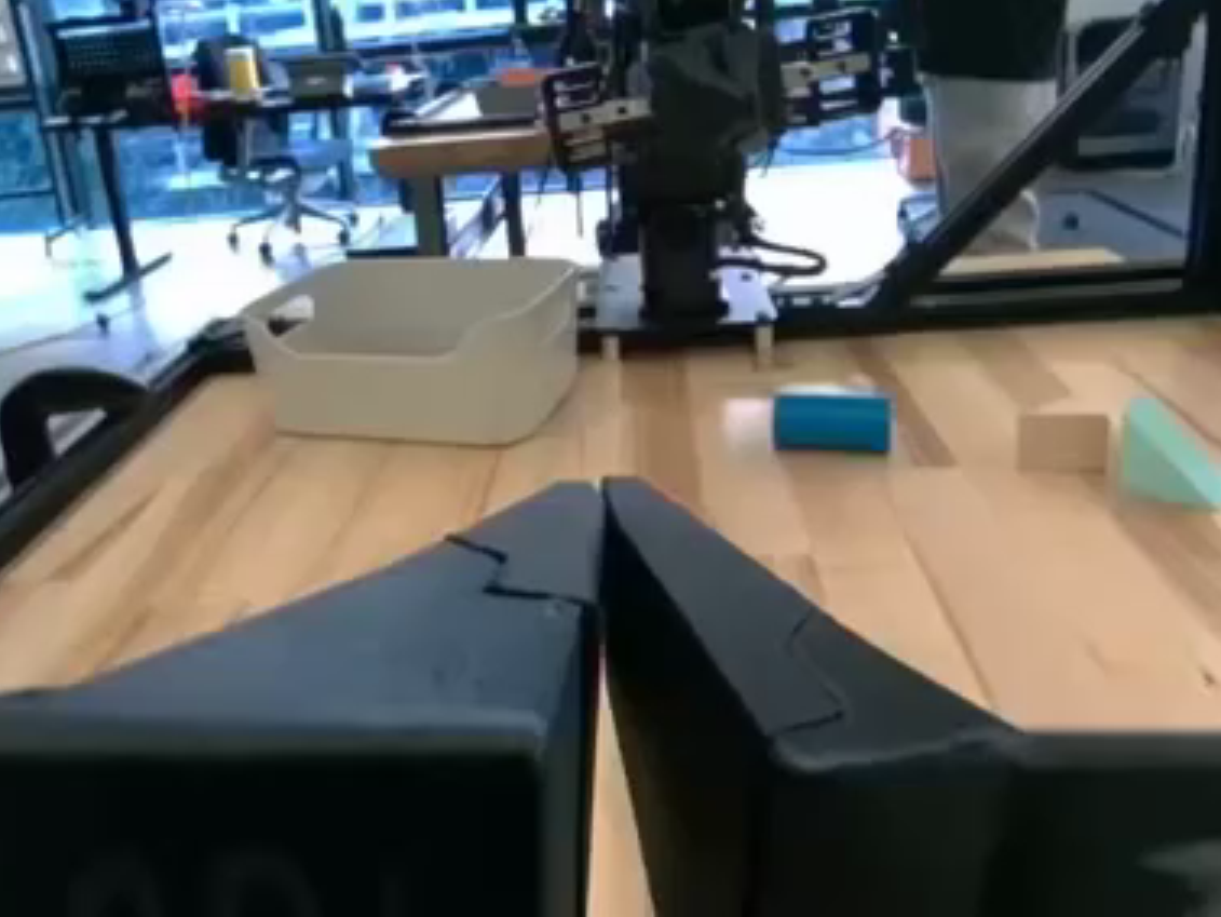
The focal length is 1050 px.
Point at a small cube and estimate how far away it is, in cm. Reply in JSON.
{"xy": [1060, 435], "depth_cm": 51.9}
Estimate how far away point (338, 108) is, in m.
4.27
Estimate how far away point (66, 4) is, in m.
4.34
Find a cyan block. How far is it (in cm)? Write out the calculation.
Location: (824, 416)
Endpoints: (774, 416), (891, 421)
Size in pixels = √((891 − 774)² + (421 − 416)²) = 117 px
Physical size ≈ 6.0 cm
Distance = focal length × physical size ÷ size in pixels = 1050 × 6.0 ÷ 117 = 53.8 cm
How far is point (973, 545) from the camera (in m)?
0.46
